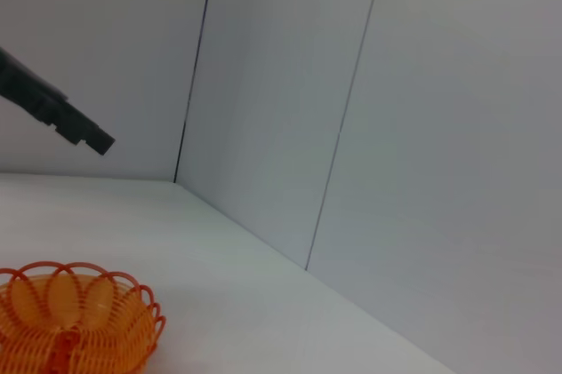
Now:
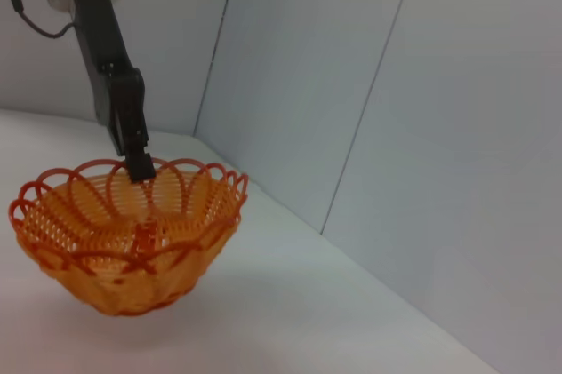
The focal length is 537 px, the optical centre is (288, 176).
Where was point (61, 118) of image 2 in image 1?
[41, 175]
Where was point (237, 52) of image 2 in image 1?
[211, 98]
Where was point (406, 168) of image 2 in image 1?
[380, 199]
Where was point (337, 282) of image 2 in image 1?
[323, 316]
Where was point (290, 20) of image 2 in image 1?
[258, 65]
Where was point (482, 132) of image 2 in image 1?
[446, 161]
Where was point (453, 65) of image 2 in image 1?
[413, 99]
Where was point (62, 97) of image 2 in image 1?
[40, 155]
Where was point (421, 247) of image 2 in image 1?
[401, 275]
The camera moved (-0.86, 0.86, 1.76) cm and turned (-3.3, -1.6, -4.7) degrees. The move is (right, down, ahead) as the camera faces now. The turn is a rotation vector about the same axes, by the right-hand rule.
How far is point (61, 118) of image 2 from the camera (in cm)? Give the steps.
Match in image 1: (41, 175)
Lens distortion: small
With the camera's turn undone = (41, 175) rotated by (3.3, 1.6, 4.7) degrees = (60, 125)
Disparity in y = 125 - 118 = 7 px, too small to triangulate
Depth ≈ 81.6 cm
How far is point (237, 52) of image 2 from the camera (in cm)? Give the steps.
Match in image 1: (211, 98)
Lens distortion: small
With the camera's turn undone = (211, 98) rotated by (3.3, 1.6, 4.7) degrees = (233, 61)
Disparity in y = 61 - 52 = 9 px, too small to triangulate
Depth ≈ 84.1 cm
